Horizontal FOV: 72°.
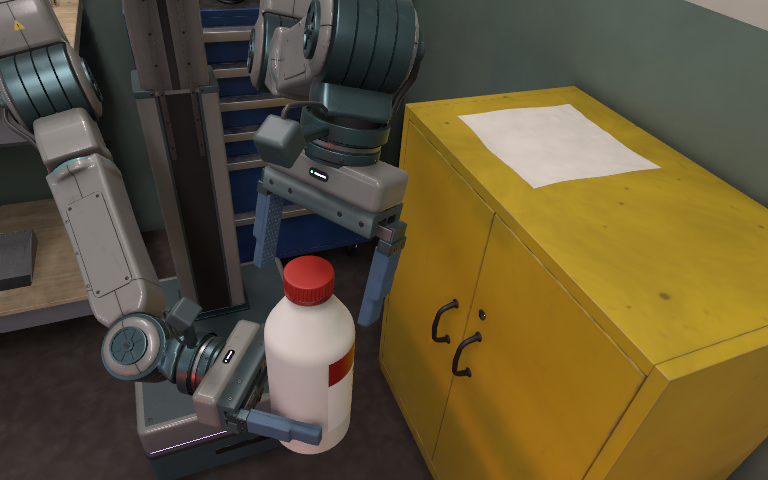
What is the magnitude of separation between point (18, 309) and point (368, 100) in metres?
1.488

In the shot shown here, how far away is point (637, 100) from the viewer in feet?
3.686

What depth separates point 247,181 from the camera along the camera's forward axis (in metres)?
1.636

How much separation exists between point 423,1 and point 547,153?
3.769 ft

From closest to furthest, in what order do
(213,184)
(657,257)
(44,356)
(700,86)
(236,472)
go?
(657,257) → (700,86) → (213,184) → (236,472) → (44,356)

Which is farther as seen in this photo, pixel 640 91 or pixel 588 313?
pixel 640 91

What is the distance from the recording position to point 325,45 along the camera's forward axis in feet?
1.167

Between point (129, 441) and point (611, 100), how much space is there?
1.500 meters

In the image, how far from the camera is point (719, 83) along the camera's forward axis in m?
0.952

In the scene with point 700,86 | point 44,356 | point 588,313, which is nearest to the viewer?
point 588,313

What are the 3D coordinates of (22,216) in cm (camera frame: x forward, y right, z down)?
(176.6, -120.4, -7.8)

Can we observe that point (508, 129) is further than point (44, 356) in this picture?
No

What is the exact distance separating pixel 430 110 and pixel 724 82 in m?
0.536

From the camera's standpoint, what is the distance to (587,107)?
1188mm

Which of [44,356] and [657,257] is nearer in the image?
[657,257]

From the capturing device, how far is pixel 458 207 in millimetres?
998

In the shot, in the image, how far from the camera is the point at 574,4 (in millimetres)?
1239

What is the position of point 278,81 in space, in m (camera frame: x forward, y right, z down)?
(0.590, -0.117, -0.176)

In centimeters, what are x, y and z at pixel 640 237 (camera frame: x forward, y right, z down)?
(81.8, 39.6, -0.4)

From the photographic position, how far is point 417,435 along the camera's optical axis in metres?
1.456

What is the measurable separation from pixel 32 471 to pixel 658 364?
58.98 inches

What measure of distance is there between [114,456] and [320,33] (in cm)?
143.6

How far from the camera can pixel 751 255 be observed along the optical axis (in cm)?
80.3
